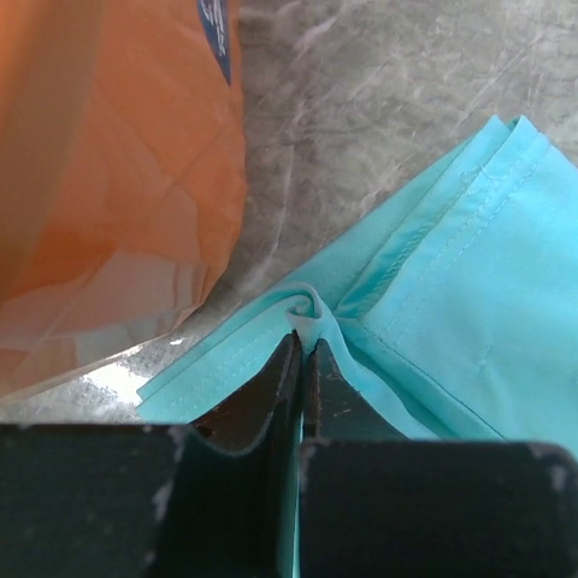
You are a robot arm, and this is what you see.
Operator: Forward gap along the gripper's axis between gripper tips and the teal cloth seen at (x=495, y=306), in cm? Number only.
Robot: 3.9
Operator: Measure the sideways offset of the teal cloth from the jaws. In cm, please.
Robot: right by 7.5
